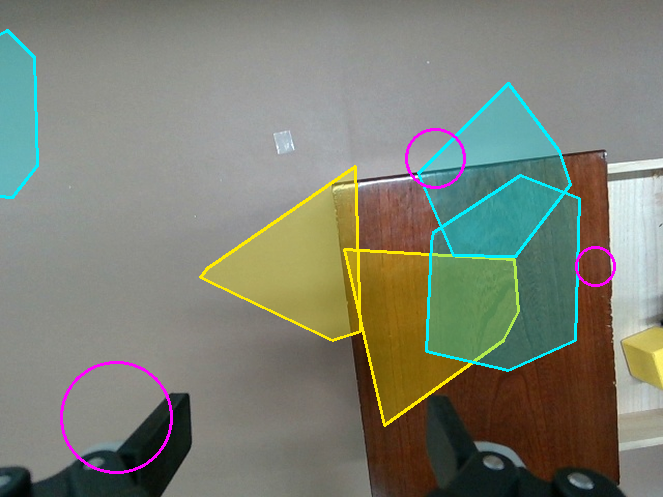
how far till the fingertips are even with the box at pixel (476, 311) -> In the pointing direction, the distance still to close between the jaws and the box at pixel (476, 311) is 21.9 cm.
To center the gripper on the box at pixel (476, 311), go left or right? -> Relative to the end effector, the box at pixel (476, 311) falls on the right.
